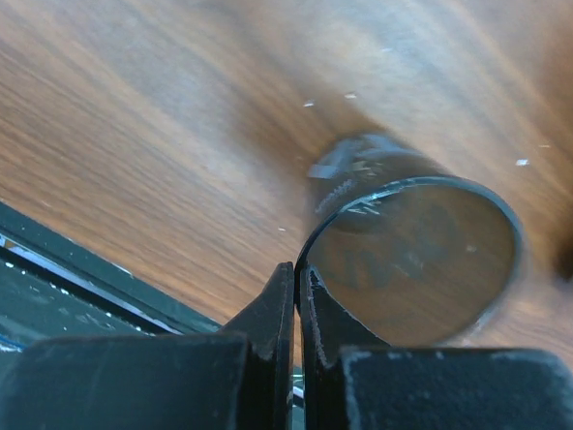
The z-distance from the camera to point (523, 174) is 23.0 centimetres.
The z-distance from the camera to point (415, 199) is 18.1 centimetres.
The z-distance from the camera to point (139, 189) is 21.9 centimetres.
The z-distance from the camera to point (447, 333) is 15.9 centimetres.
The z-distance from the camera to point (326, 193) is 14.7 centimetres.
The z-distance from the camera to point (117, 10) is 17.4 centimetres.
